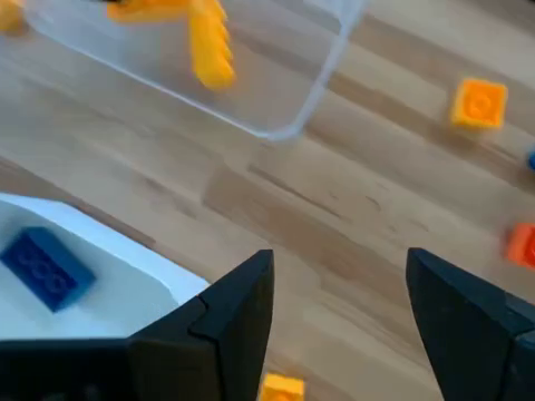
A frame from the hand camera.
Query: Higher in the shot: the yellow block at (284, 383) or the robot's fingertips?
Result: the robot's fingertips
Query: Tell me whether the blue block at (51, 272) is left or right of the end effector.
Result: left
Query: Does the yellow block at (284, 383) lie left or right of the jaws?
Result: left
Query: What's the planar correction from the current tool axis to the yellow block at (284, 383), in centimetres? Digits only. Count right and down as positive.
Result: (-2.9, 17.9)
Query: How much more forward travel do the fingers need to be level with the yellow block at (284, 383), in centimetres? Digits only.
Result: 12.0
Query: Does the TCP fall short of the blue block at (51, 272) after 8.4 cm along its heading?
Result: yes
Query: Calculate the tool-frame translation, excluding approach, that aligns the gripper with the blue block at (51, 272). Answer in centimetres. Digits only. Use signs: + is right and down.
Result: (-21.2, 9.5)
